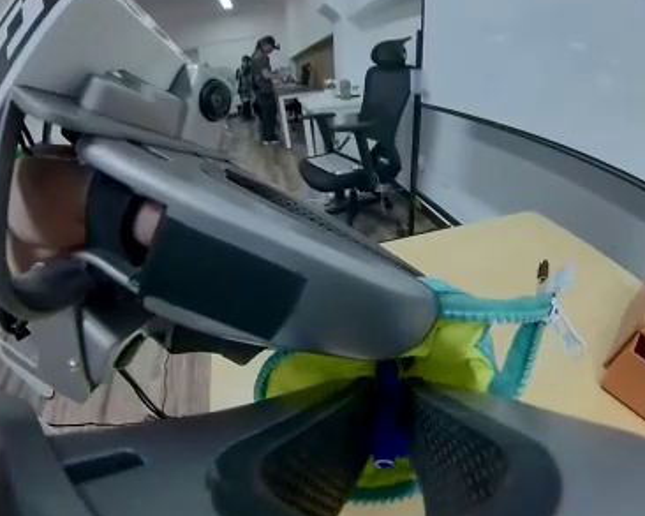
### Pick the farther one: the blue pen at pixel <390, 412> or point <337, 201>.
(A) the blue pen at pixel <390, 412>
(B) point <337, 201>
B

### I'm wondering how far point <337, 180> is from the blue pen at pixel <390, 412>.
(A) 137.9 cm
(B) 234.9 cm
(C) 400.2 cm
A

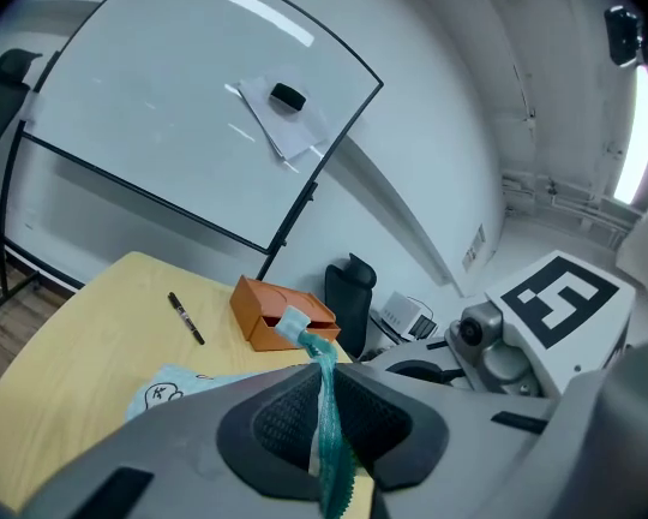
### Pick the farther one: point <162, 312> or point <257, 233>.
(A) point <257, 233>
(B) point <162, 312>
A

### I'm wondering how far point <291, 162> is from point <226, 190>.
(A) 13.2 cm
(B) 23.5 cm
B

